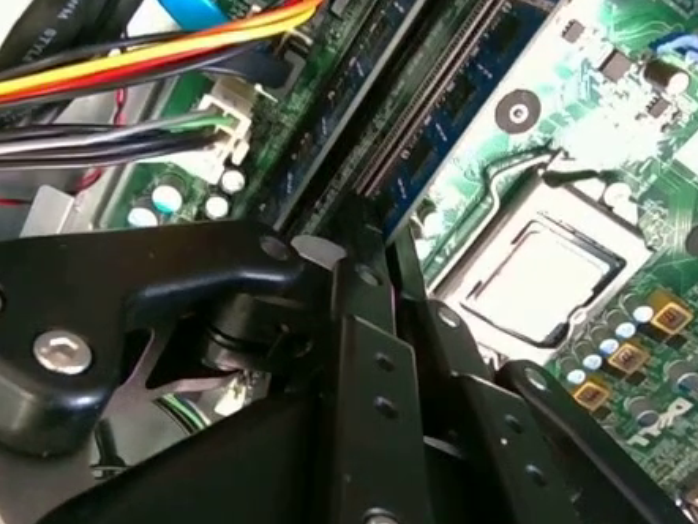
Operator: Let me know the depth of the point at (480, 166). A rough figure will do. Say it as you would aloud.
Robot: One hundred seventy-four millimetres.
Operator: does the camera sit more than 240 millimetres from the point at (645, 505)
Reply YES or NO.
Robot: NO.
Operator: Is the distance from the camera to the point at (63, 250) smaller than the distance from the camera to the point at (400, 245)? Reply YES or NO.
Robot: YES.
